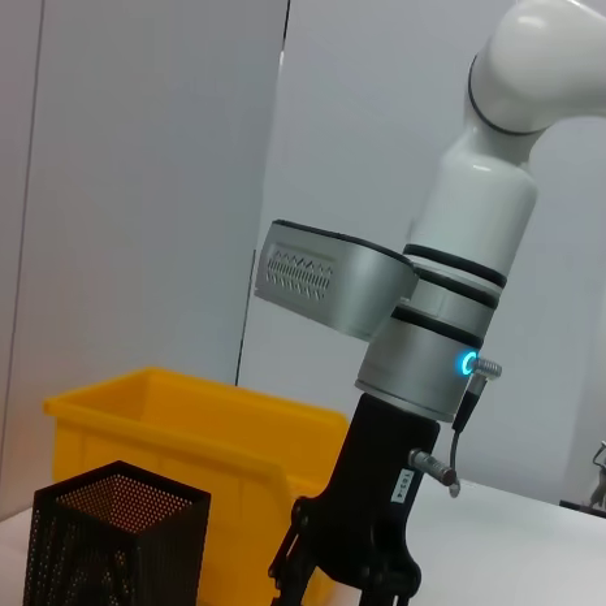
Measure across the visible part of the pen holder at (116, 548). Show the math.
True size ≈ 9.7 cm
Opposite edges: (28, 538), (202, 555)
Apparent size = √((202 − 28)² + (555 − 538)²) = 175 px
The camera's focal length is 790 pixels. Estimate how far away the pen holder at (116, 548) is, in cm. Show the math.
Distance from the camera = focal length × true size ÷ apparent size = 790 × 9.7 ÷ 175 = 43.8 cm
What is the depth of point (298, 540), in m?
0.42
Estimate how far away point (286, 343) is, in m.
0.98
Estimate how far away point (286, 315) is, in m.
0.97
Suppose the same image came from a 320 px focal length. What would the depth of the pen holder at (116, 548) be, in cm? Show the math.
Distance from the camera = focal length × true size ÷ apparent size = 320 × 9.7 ÷ 175 = 17.7 cm
